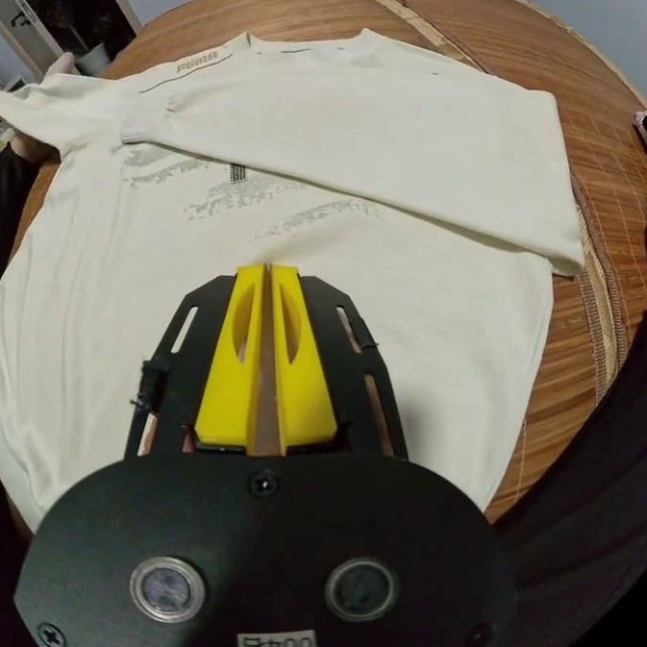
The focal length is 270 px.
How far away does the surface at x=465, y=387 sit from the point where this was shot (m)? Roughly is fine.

0.17 m.

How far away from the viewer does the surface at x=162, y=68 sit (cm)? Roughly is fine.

31 cm.

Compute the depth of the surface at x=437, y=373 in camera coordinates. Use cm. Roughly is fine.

18 cm.

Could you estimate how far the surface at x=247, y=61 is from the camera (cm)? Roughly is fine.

29 cm.

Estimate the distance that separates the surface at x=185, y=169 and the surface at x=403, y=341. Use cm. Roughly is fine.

28 cm.

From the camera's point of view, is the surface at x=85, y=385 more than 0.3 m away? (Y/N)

N.

